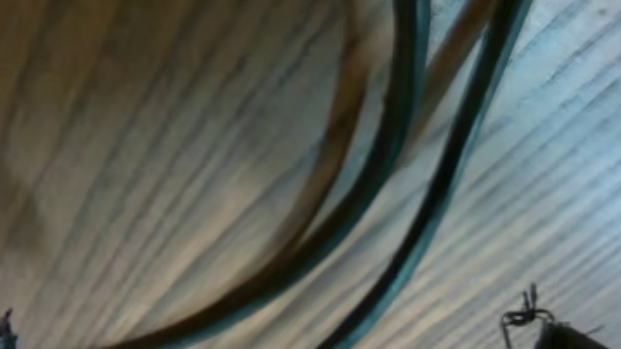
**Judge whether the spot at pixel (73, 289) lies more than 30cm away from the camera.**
No

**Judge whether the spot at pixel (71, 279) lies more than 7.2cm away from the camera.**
Yes

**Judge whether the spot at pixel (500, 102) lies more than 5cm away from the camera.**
Yes

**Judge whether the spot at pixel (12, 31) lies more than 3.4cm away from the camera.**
Yes

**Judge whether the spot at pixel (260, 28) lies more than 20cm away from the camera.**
No

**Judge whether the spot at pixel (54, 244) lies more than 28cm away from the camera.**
No

